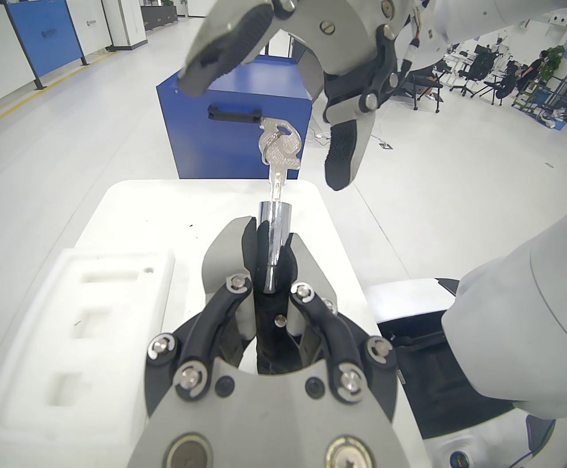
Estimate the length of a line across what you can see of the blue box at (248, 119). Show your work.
Actual size ≈ 41.5 cm
Edges: (168, 136), (311, 107)
Apparent size = √((311 - 168)² + (136 - 107)²) = 146 px
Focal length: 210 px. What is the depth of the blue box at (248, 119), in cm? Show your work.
Depth = focal length × actual size / apparent size = 210 × 41.5 / 146 = 59.7 cm
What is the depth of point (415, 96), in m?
3.460
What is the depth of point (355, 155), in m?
0.141
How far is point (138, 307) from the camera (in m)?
0.336
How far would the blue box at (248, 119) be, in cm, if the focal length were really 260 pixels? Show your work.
Depth = focal length × actual size / apparent size = 260 × 41.5 / 146 = 73.9 cm
